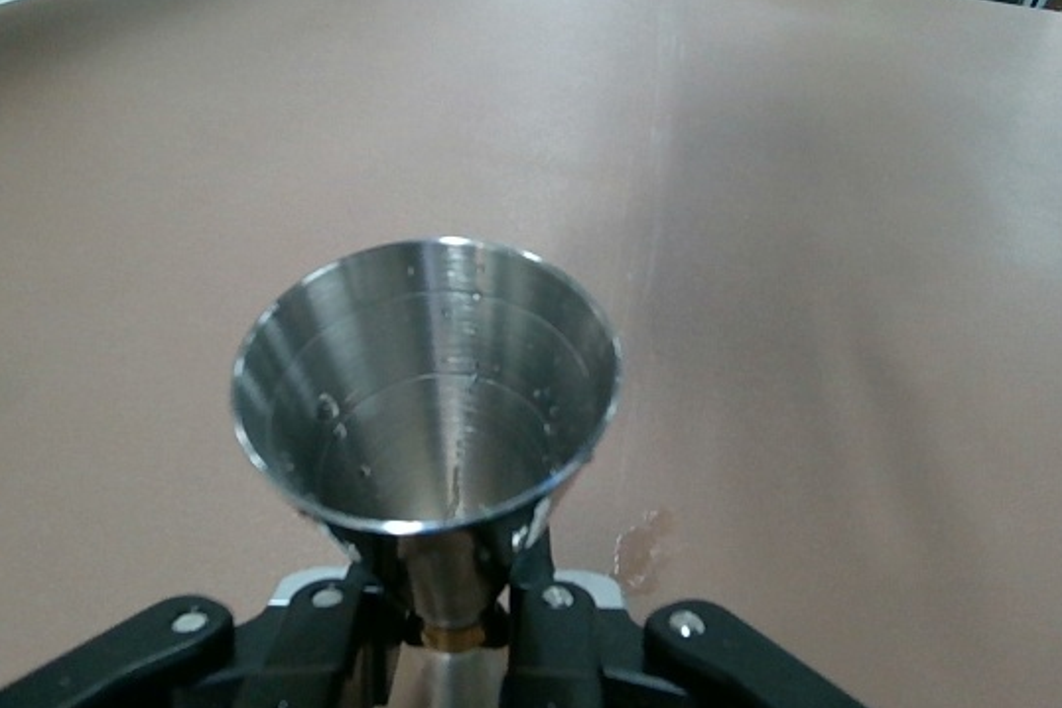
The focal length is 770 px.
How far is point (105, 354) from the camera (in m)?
0.26
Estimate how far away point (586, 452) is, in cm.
10.0
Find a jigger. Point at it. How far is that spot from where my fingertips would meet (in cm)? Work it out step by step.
Where the fingertips would meet: at (461, 540), depth ≈ 16.4 cm
Jigger: at (426, 385), depth ≈ 13.0 cm
Forward = object depth − fingertip depth = 13.0 − 16.4 = -3.4 cm
Right of the fingertips ≈ -0.4 cm
Down from the fingertips ≈ -3.9 cm
Straight-line distance = √(forward² + right² + down²) = √((-3.4)² + (-0.4)² + (-3.9)²) = 5.2 cm
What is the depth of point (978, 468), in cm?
26.5
